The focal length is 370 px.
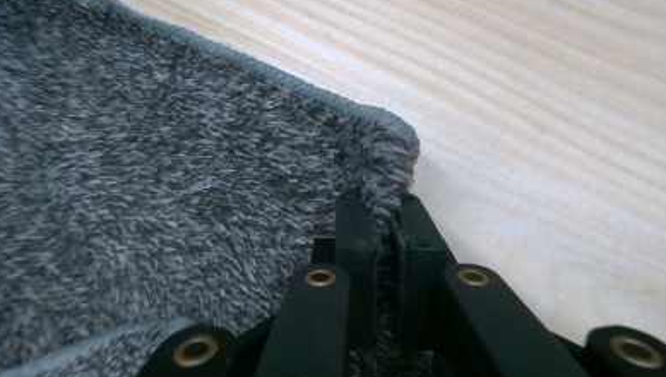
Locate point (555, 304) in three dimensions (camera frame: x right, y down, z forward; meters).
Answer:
(0.064, 0.033, 0.105)

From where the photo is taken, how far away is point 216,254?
0.097m

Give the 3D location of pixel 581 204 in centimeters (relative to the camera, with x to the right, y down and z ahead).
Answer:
(7.8, 0.5, 11.5)

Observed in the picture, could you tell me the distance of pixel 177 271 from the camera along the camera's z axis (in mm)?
97

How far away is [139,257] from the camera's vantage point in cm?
9.8

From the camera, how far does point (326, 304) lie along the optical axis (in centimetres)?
6.4

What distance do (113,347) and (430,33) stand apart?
0.144m

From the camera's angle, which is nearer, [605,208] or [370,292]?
[370,292]

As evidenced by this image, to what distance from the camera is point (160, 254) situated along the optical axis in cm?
9.9

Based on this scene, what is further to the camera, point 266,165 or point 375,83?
point 375,83

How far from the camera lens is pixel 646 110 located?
125 mm

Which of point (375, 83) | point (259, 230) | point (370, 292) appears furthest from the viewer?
point (375, 83)

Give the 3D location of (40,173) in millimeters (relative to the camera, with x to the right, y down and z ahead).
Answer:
(-89, -4, 114)

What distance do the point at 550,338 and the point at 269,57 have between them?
0.128 meters

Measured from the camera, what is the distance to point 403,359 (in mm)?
84

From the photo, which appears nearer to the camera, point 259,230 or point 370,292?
point 370,292

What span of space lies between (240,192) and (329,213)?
26 millimetres

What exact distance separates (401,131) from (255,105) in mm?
49

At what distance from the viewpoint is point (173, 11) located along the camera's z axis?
0.510 ft

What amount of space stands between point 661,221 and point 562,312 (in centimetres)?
4.4

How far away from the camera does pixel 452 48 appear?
0.140m

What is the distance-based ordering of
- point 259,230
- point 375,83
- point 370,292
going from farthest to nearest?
point 375,83, point 259,230, point 370,292
